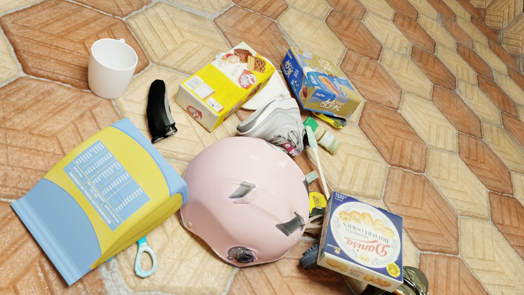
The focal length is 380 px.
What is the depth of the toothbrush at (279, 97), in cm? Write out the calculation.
Edges: (257, 109), (290, 95)
Real span parallel to the image plane ≈ 8.7 cm
Span in the image = √((290 − 257)² + (109 − 95)²) = 36 px
Depth = focal length × real span / span in the image = 380 × 8.7 / 36 = 91.8 cm
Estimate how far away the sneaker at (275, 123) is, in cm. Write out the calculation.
Edges: (236, 128), (305, 128)
Real span parallel to the image plane ≈ 15.1 cm
Span in the image = 305 − 236 = 69 px
Depth = focal length × real span / span in the image = 380 × 15.1 / 69 = 83.2 cm
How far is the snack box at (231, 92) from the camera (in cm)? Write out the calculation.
Edges: (188, 113), (258, 54)
Real span parallel to the image plane ≈ 20.9 cm
Span in the image = √((258 − 188)² + (113 − 54)²) = 92 px
Depth = focal length × real span / span in the image = 380 × 20.9 / 92 = 86.3 cm
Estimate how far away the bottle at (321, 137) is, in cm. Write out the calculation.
Edges: (303, 122), (337, 149)
Real span parallel to the image plane ≈ 11.1 cm
Span in the image = √((337 − 303)² + (149 − 122)²) = 43 px
Depth = focal length × real span / span in the image = 380 × 11.1 / 43 = 98.1 cm
